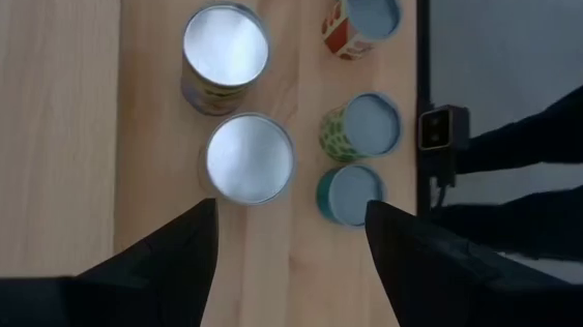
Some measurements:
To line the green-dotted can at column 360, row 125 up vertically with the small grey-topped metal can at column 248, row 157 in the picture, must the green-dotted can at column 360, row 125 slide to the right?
No.

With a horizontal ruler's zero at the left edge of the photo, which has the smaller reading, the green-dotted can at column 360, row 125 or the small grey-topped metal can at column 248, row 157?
The small grey-topped metal can.

